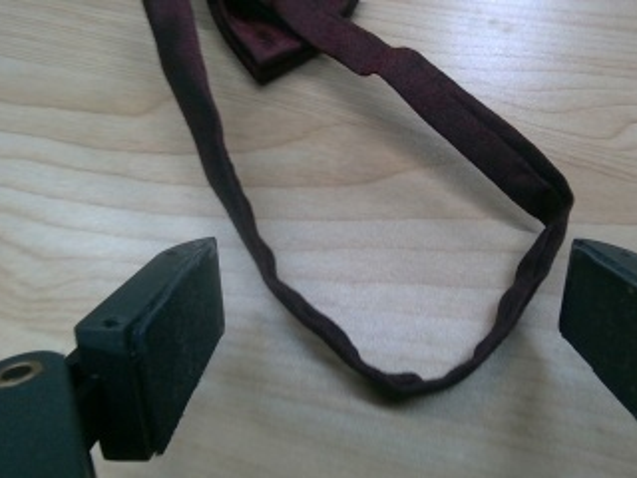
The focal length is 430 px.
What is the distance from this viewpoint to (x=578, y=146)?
129 millimetres

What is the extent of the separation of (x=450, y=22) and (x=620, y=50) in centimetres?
6.1

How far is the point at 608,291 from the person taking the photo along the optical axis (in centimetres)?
7.5

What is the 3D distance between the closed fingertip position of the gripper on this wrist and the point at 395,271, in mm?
6

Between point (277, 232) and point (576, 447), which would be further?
point (277, 232)

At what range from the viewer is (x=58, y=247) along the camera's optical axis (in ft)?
0.418

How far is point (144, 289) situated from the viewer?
0.250ft

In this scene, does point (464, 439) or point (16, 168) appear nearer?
point (464, 439)

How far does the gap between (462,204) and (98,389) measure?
99mm

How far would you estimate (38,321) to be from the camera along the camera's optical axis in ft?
0.389

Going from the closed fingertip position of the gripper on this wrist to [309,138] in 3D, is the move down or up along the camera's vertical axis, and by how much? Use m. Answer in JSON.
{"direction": "up", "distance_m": 0.040}

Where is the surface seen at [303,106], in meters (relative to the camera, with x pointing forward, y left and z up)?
(0.142, 0.004, 0.043)

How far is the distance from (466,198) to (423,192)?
0.013 metres

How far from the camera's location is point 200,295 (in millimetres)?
87

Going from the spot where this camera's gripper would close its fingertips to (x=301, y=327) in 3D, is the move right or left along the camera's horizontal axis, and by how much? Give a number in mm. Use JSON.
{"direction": "left", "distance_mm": 23}

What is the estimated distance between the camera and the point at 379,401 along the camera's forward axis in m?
0.103

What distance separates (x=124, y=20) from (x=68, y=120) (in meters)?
0.047

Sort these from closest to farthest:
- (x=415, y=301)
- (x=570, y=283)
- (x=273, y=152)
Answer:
(x=570, y=283) < (x=415, y=301) < (x=273, y=152)

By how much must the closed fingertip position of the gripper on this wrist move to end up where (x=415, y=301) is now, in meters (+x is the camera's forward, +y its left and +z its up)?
(0.001, -0.007, -0.008)

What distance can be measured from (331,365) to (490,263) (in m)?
0.051

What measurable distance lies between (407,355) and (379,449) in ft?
0.074

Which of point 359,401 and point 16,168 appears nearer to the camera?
point 359,401

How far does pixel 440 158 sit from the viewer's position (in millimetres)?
130

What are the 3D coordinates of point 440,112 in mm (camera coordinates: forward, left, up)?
(123, -36, 37)

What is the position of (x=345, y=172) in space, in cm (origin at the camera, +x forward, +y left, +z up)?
(13.1, -0.8, 2.0)

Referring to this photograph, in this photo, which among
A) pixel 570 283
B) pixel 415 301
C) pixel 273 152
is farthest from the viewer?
pixel 273 152

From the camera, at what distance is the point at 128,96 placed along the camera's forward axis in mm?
149
